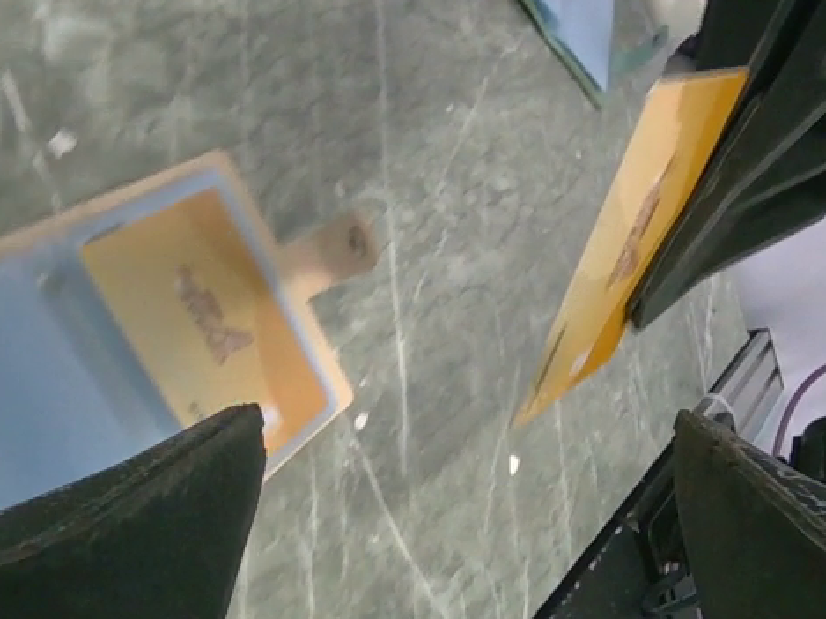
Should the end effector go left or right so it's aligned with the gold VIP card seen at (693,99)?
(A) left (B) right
(B)
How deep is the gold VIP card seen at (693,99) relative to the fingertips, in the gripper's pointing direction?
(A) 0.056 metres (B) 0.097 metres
(A)
